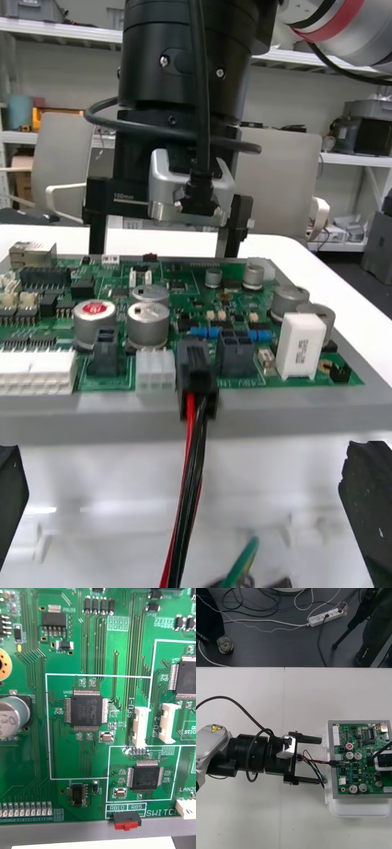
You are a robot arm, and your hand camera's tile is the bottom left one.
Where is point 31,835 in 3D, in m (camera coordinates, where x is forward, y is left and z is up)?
(0.064, 0.026, -0.047)

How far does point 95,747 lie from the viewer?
5.6cm

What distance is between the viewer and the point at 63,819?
6.3 cm

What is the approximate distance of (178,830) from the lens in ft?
0.230

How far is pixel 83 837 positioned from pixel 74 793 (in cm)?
2.3

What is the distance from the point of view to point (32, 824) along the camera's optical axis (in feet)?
0.205

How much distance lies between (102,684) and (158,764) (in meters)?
0.037

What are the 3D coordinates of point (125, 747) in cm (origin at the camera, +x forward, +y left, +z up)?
(5.7, -1.0, -1.0)

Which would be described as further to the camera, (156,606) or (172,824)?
(172,824)

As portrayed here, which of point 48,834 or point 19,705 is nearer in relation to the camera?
point 19,705

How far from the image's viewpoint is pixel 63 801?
61mm

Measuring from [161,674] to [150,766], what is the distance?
0.110 feet

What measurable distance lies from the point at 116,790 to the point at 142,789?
0.034 feet

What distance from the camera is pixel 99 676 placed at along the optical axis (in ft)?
0.165

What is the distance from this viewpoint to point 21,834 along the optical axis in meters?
0.063

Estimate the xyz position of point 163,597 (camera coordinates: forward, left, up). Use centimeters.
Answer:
(4.6, -2.0, 3.6)

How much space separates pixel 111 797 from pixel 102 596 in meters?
0.068

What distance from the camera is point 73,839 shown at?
6.6 cm

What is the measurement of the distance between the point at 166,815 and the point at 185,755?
28 mm

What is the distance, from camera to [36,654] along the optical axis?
0.155ft

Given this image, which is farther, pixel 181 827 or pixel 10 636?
pixel 181 827
